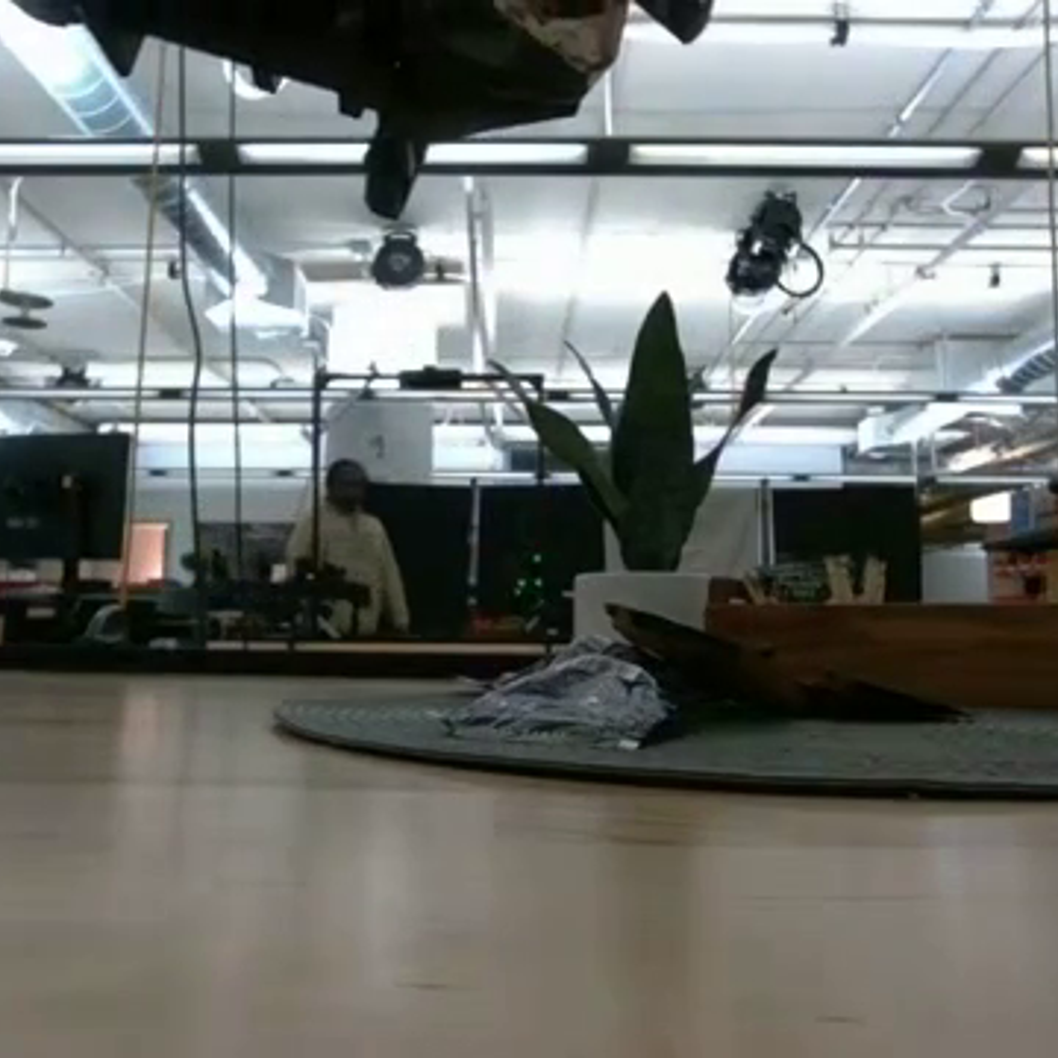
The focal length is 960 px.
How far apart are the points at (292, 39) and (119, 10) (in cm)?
7.8
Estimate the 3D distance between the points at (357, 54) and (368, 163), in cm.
6.6
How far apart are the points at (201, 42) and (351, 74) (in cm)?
7.1
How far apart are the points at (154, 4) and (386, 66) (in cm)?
10.2
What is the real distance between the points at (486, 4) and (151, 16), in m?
0.146
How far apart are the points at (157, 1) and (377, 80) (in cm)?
9.8
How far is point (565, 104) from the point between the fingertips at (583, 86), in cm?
1.1
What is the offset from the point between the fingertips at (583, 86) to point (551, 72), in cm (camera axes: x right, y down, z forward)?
-1.5, 0.0, -1.5
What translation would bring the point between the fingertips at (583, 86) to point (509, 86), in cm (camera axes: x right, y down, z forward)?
-3.2, -0.3, 0.6
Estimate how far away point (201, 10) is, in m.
0.409
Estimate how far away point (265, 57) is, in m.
0.421
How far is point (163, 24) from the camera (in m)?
0.421
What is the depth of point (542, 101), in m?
0.426
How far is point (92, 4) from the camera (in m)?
0.407
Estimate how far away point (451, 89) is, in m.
0.432
